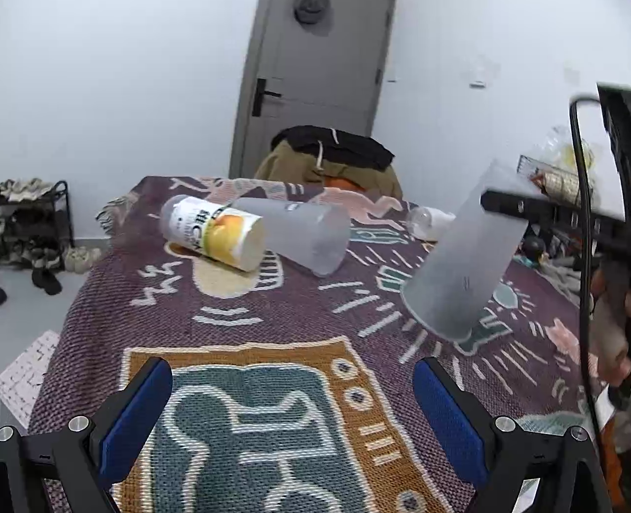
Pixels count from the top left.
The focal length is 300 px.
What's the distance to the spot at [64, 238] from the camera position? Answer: 53.8 inches
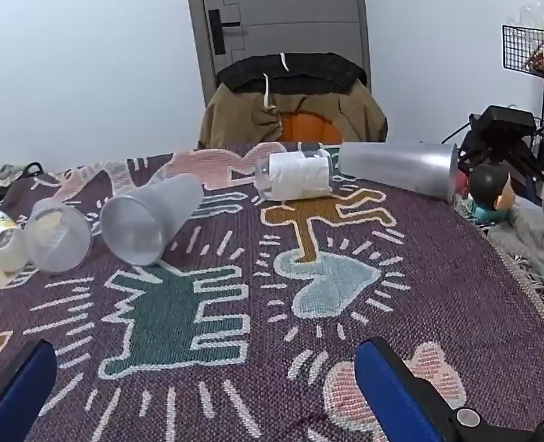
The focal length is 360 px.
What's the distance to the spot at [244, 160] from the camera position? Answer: 24.1 inches
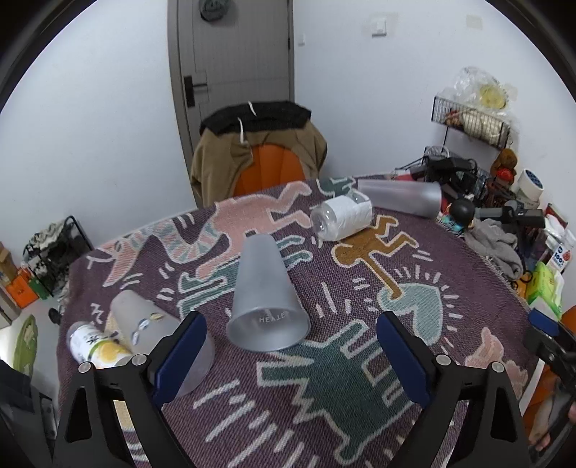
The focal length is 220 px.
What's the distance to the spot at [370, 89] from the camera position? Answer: 32.4 inches
